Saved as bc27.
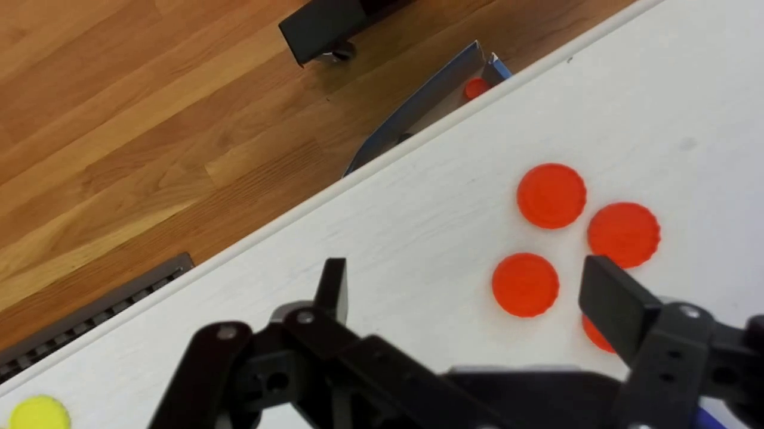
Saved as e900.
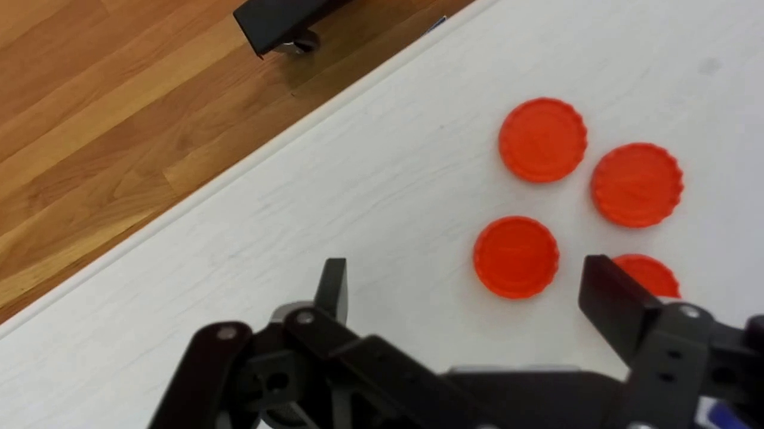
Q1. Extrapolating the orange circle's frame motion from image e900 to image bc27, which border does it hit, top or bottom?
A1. bottom

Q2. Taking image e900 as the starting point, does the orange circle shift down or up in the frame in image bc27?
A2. down

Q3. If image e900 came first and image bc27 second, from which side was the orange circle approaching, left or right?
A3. right

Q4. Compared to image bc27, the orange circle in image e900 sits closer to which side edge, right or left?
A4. right

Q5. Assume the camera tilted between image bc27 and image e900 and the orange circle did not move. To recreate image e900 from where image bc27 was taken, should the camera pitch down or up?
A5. down

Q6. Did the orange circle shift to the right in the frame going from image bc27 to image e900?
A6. yes

